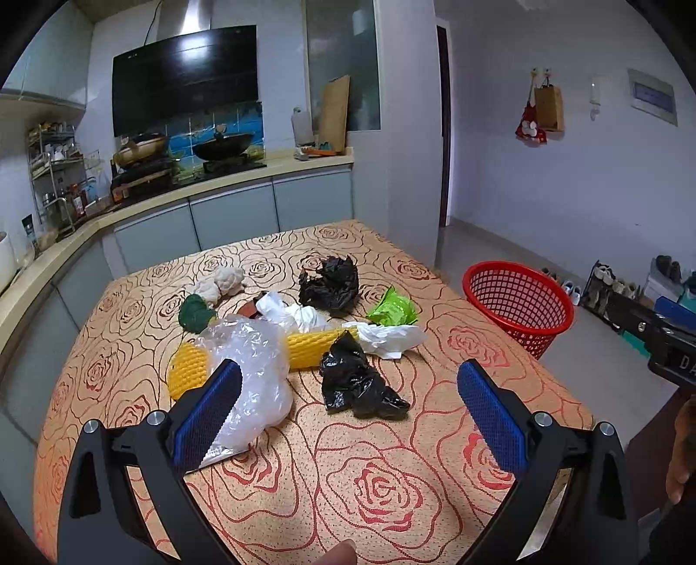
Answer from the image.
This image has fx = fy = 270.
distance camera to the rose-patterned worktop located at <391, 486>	161 millimetres
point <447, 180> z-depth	2268 millimetres
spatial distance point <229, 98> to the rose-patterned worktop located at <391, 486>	1682 millimetres
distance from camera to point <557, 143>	1239 millimetres
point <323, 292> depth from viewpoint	331 millimetres
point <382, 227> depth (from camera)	1141 millimetres
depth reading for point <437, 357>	272 millimetres
